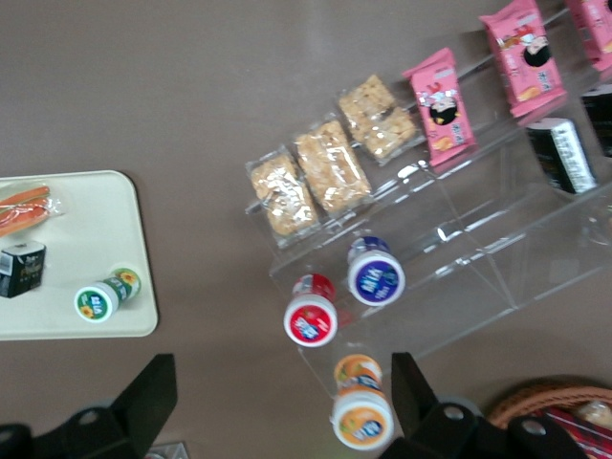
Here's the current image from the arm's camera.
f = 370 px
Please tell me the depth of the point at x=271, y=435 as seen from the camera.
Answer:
roughly 24.8 inches
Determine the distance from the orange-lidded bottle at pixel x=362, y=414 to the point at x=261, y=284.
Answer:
roughly 10.8 inches
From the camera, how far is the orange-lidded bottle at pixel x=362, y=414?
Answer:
roughly 13.3 inches
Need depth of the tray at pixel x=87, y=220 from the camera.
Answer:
roughly 22.0 inches
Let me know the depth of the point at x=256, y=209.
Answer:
roughly 21.2 inches
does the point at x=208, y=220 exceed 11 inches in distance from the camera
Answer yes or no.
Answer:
yes
